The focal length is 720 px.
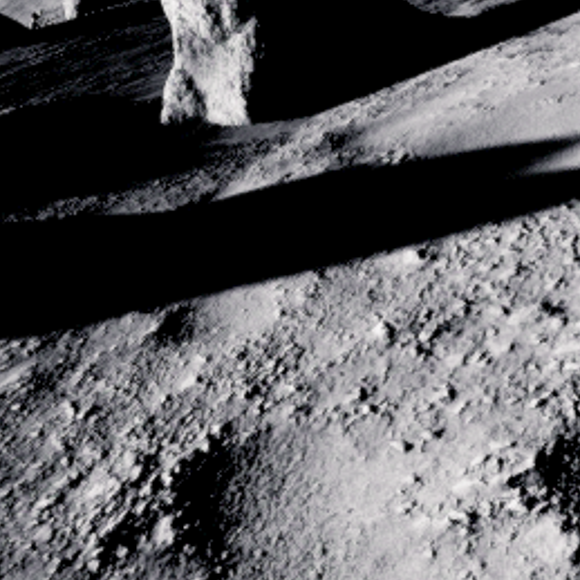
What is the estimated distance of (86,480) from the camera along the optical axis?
2291 mm

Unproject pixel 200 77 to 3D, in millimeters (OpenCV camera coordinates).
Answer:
(-1011, -2187, 8162)

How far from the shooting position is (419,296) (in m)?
2.74

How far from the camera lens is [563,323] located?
228 centimetres

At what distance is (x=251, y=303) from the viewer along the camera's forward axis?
3.20 m

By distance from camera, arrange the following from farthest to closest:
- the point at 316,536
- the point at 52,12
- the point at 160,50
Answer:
the point at 52,12
the point at 160,50
the point at 316,536

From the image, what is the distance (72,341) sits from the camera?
3518 mm

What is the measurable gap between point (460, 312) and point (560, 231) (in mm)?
581

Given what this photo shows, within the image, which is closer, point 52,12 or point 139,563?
point 139,563

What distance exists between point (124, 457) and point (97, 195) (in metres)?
4.36

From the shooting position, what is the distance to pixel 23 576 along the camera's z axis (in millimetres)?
1875

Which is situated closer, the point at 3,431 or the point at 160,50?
the point at 3,431

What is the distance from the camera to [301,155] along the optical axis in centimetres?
568

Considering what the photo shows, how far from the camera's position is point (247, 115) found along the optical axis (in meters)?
7.76

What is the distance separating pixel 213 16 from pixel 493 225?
554cm

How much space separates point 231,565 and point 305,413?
0.65m

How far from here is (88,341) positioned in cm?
345

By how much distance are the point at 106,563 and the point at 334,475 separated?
0.68m

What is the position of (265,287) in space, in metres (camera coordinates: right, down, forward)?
(-0.13, 0.01, 3.31)

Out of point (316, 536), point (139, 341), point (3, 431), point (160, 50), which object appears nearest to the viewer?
point (316, 536)

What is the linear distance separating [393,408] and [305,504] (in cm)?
44

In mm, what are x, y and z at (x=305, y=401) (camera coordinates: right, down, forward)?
(45, 373, 2321)

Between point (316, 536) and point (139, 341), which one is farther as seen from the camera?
point (139, 341)
